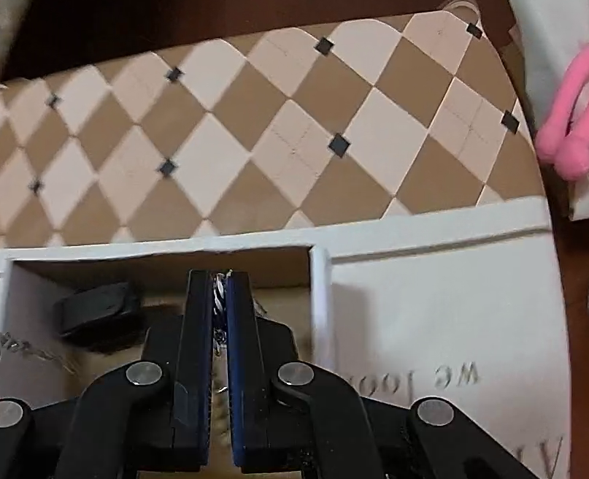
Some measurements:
distance camera to the spot at (71,67) ... 97.4 centimetres
distance between the spot at (449,415) and the spot at (19,350) ... 23.9 centimetres
real distance the spot at (309,454) to the spot at (136,78) ... 34.0 centimetres
shallower of the spot at (309,454) and the spot at (449,112) ... the spot at (309,454)
distant one of the spot at (136,78), the spot at (184,31) ... the spot at (184,31)
point-to-point distance the spot at (184,31)–the spot at (71,67) ... 31.7 centimetres
farther target (the spot at (449,415), the spot at (19,350)) ... the spot at (19,350)
